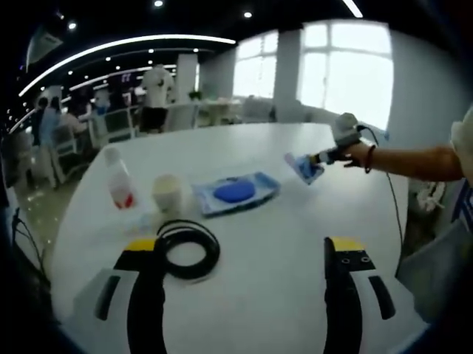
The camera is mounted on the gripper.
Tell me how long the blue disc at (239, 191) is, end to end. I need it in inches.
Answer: about 4.1 in
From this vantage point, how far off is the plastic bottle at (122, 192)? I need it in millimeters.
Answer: about 208 mm
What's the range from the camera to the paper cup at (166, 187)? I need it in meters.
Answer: about 0.268 m
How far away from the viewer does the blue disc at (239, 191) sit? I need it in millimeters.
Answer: about 388 mm
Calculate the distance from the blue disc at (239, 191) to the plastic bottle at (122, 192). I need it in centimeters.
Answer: about 26.7 cm
